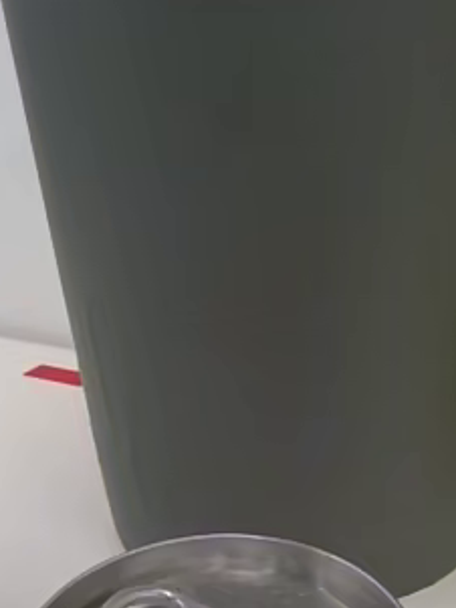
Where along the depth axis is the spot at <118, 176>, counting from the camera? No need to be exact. 220 mm.
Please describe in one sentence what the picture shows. The picture shows a large, dark grey-green object with rounded lower corners standing on a white surface, with a shiny round metallic object in front of it and a red strip to its left.
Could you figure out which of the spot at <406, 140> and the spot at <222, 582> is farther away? The spot at <406, 140>.
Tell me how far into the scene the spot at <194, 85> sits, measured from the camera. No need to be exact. 199 mm.
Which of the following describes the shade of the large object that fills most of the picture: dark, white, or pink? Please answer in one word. Dark
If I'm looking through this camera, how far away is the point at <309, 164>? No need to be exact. 203 mm.
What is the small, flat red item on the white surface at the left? A strip resembling red tape
